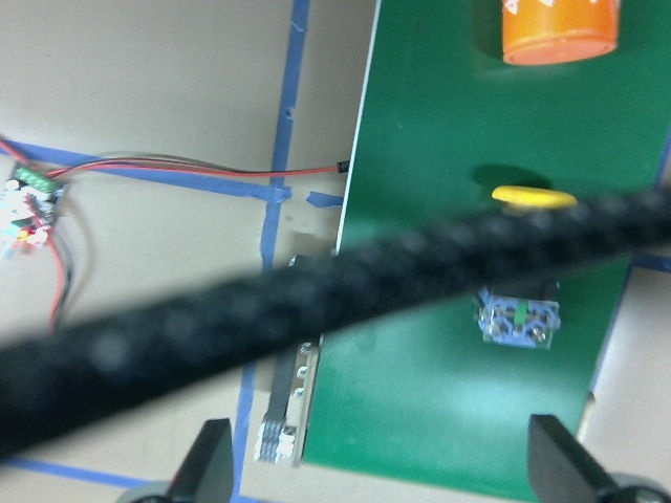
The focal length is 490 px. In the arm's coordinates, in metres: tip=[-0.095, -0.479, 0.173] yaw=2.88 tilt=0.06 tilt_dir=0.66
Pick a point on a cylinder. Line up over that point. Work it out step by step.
Cylinder: pixel (558, 27)
Going straight down, the gripper lands at: (369, 327)
Offset right in the image ≈ 0.081 m
Offset up in the image ≈ 0.142 m
Image right, in the arm's axes = (cos(yaw), sin(yaw)) = (cos(2.88), sin(2.88)) = (-0.966, 0.259)
Image up, in the arm's axes = (-sin(yaw), cos(yaw)) = (-0.259, -0.966)
Move = offset right * image right + offset up * image up = 0.081 * (-0.966, 0.259) + 0.142 * (-0.259, -0.966) = (-0.115, -0.116) m
Target = tip + move = (-0.095, -0.479) + (-0.115, -0.116) = (-0.210, -0.595) m
Length of the move = sqrt((-0.115)^2 + (-0.116)^2) = 0.163 m
Lined up before moving (within 0.02 m)? 0.163 >= 0.02, so no
